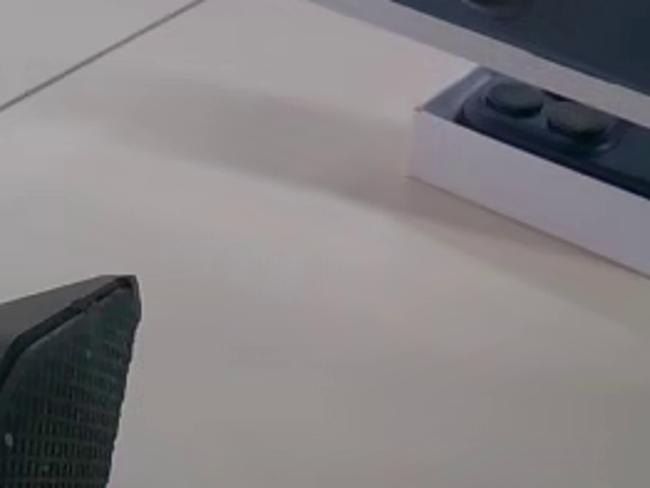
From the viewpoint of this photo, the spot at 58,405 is 0.082 metres away.
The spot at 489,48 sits 0.198 metres from the camera.
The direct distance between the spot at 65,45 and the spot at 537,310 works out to 0.185 metres.
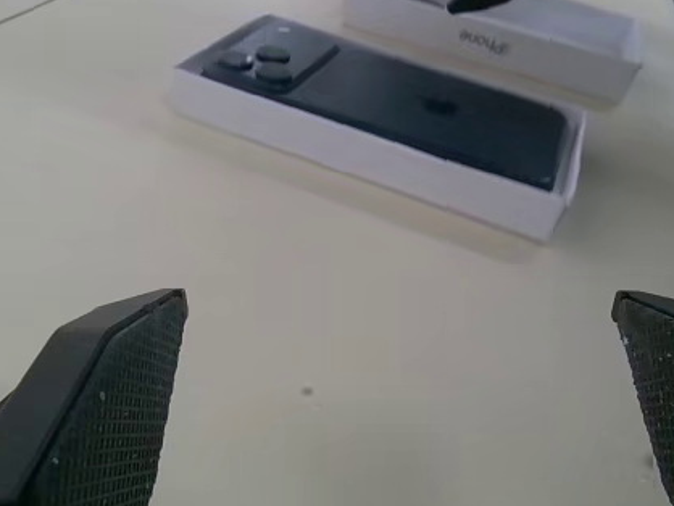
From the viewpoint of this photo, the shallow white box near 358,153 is 0.257 metres away.
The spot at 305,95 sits 0.264 metres from the camera.
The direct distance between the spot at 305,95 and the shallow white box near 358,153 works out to 0.034 metres.
